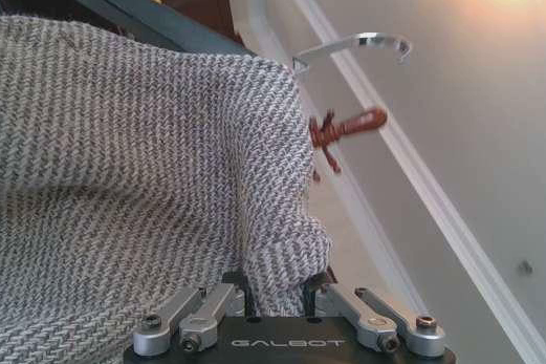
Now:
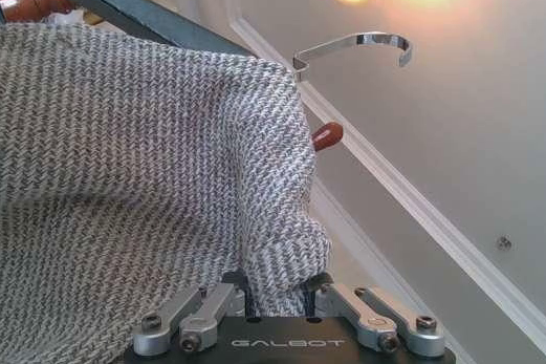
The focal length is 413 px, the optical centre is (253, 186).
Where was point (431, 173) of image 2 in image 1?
[466, 183]
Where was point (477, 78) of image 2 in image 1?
[540, 92]
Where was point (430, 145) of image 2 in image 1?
[472, 154]
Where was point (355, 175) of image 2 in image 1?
[387, 170]
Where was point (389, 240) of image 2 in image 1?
[407, 242]
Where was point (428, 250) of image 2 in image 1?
[444, 259]
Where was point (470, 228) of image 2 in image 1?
[493, 246]
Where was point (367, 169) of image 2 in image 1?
[401, 166]
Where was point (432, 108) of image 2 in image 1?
[483, 116]
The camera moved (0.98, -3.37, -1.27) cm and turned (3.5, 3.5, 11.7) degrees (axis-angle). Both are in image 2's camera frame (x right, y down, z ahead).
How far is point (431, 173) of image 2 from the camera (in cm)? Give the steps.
Same point in image 1: (466, 183)
Lens distortion: small
Without the rotation = (466, 183) rotated by (-3.5, -3.5, -11.7) degrees = (433, 168)
Shift in y = 168 - 173 = -5 px, too small to triangulate
Estimated depth ≈ 269.8 cm
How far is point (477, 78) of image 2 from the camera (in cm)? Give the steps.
Same point in image 1: (540, 92)
Lens distortion: small
Without the rotation = (540, 92) rotated by (-3.5, -3.5, -11.7) degrees = (479, 70)
Shift in y = 70 - 78 = -8 px, too small to triangulate
Estimated depth ≈ 196.9 cm
